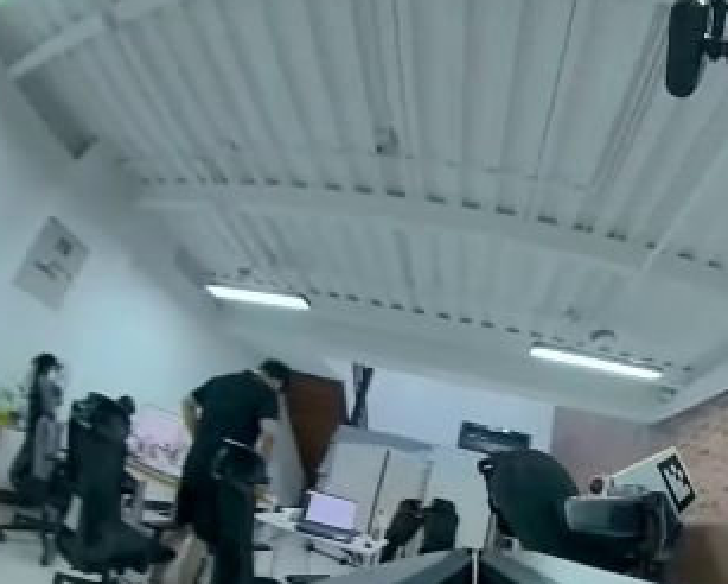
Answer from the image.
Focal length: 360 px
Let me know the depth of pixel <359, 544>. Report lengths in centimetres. Maybe 186.7 cm.
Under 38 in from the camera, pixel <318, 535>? no
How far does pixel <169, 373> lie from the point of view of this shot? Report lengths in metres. 3.920 m.
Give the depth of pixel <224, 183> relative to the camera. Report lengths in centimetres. About 300.2 cm.
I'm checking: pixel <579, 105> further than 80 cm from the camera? yes
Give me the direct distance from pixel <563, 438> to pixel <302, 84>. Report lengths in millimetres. About 7699 mm apart.
